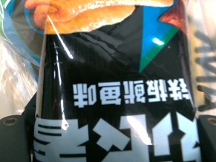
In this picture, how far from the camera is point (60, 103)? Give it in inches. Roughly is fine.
approx. 2 in

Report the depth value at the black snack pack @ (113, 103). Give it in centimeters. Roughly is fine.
approx. 6 cm

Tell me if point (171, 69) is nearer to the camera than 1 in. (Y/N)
N

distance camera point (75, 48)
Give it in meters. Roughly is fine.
approx. 0.06 m

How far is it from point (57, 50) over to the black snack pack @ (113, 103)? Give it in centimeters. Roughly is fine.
approx. 3 cm

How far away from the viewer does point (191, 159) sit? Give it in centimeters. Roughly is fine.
approx. 6 cm

